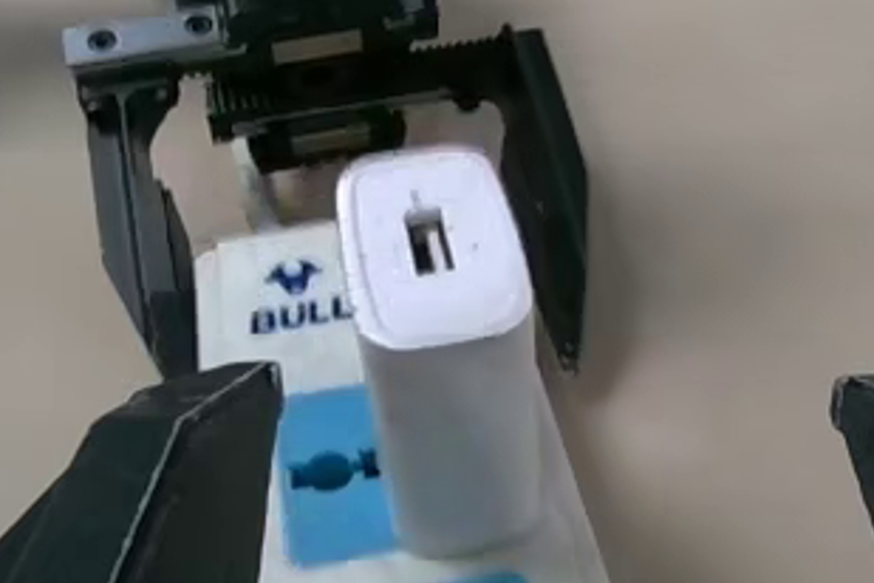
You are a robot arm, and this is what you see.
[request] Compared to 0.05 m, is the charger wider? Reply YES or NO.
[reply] NO
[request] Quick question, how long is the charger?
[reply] 0.058 m
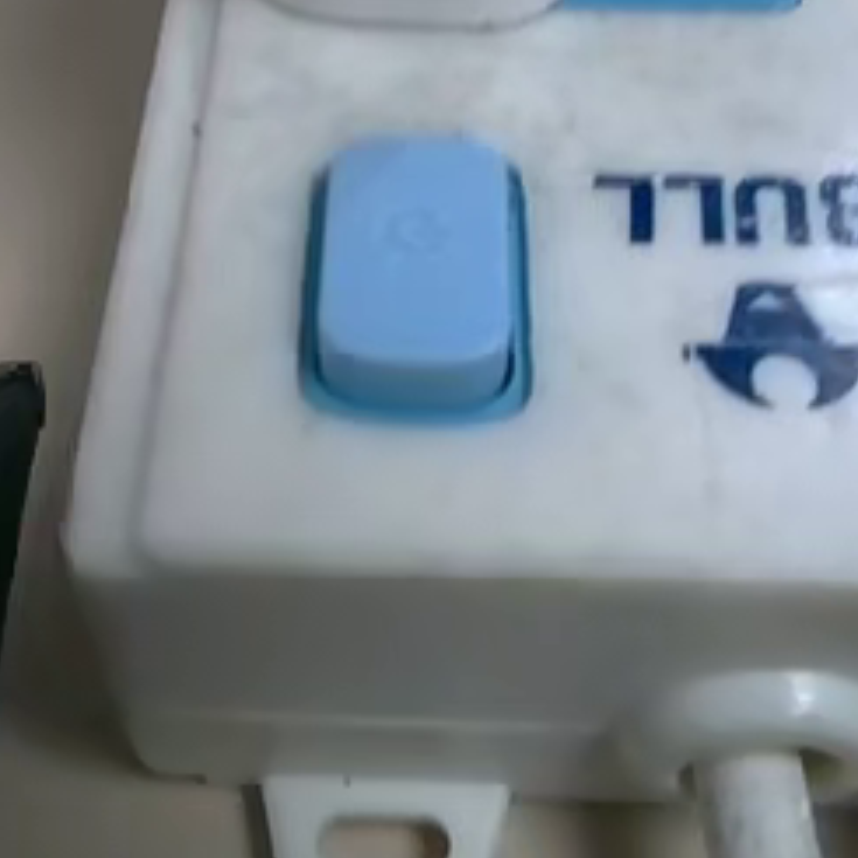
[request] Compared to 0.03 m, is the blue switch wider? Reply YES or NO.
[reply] NO
